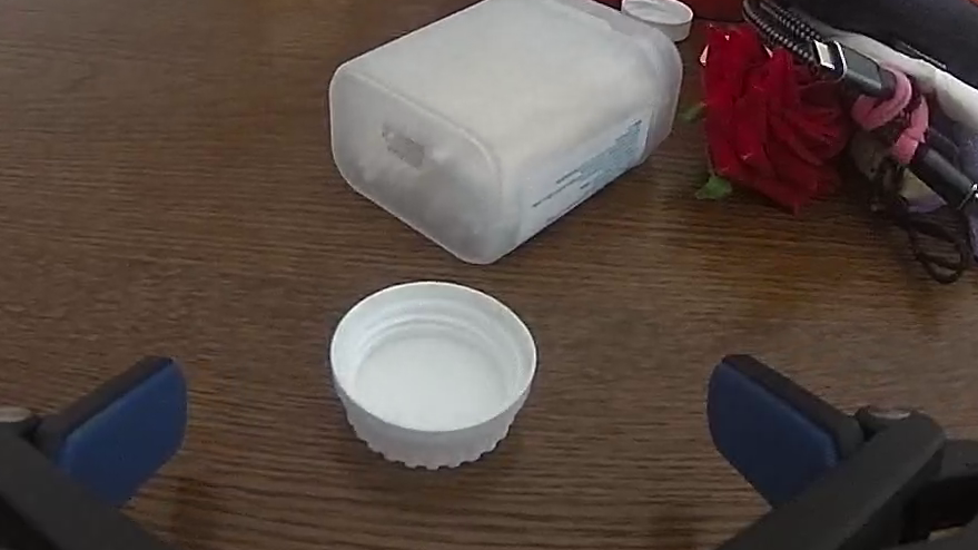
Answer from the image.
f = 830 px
### Which side of the photo is the dark pouch not on, left or right?
Left

### If this photo is mirrored horizontally, which side of the dark pouch will the white bottle cap seen at [433, 374] be on, right or left?
Right

### Would the white bottle cap seen at [433, 374] have a smaller row number than the dark pouch in an image array where row 0 is the top?
No

